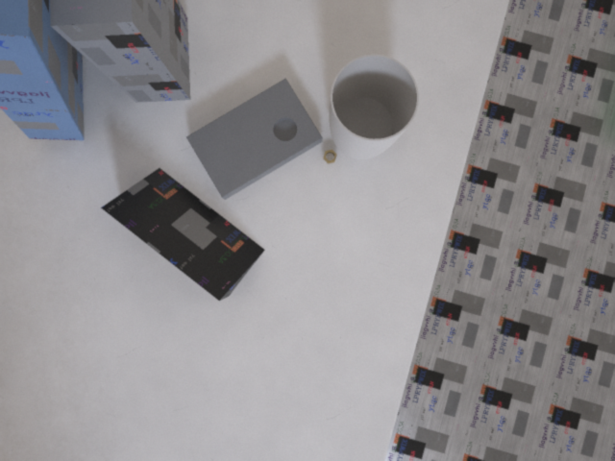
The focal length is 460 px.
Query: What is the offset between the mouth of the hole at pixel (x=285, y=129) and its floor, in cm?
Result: 0.6 cm
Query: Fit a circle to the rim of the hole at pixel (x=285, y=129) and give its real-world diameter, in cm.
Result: 1.8 cm
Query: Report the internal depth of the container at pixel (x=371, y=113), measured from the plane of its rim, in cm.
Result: 6.8 cm
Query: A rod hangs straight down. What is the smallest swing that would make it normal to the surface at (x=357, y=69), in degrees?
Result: 89 deg
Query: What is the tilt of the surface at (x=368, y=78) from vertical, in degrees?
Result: 2 deg
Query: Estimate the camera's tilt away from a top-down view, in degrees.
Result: 3 deg
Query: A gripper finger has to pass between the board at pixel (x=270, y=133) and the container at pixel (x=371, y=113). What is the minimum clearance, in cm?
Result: 0.7 cm
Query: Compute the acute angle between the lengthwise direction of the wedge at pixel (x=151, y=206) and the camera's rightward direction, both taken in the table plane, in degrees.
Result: 38 deg
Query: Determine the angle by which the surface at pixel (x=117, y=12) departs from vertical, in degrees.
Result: 90 deg
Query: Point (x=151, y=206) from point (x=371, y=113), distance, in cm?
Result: 18.3 cm
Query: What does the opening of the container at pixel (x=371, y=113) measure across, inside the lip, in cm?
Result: 5.4 cm
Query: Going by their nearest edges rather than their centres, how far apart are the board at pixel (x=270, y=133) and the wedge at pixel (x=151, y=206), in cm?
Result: 1.2 cm
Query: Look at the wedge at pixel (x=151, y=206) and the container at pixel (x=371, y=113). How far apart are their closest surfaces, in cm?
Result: 9.7 cm
